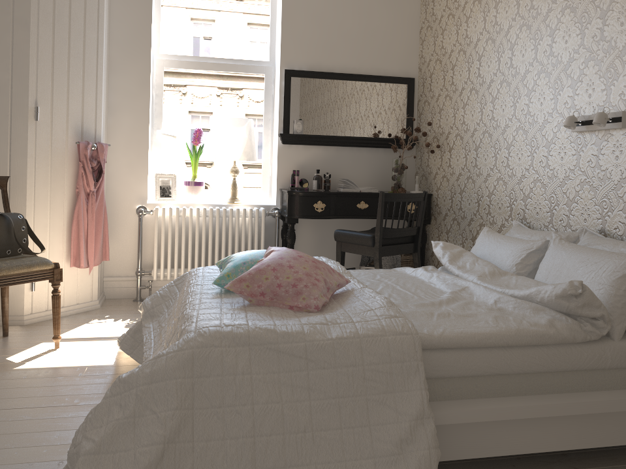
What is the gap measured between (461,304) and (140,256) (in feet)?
8.67

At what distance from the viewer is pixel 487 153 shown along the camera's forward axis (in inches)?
138

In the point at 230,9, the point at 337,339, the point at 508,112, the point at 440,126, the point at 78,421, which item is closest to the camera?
the point at 337,339

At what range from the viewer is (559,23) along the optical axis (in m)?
2.80

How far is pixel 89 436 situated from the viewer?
5.03 feet

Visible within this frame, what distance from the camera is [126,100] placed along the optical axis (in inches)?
161

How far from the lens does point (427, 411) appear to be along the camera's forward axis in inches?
66.9

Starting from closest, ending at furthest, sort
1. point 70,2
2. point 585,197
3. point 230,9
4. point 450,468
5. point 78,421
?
point 450,468
point 78,421
point 585,197
point 70,2
point 230,9

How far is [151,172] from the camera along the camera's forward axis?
4.44 metres

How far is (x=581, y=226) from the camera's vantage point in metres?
2.70

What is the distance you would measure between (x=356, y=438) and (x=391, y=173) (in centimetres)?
291

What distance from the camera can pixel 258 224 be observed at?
4234 millimetres

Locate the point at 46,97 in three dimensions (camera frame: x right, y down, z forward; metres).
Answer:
(-1.63, -0.83, 3.45)

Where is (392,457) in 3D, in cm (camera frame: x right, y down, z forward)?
(22, 61, 164)

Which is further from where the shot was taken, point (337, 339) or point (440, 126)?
point (440, 126)

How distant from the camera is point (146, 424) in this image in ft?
5.09

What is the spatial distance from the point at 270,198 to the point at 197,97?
0.99 m

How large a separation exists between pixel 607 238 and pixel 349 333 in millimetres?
1312

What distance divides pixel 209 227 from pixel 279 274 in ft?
7.31

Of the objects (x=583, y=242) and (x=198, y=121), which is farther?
(x=198, y=121)

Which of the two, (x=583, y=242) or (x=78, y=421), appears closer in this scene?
(x=78, y=421)

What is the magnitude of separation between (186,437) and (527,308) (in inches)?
48.9

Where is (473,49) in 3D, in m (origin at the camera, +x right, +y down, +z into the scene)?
(1.05, -1.20, 3.65)
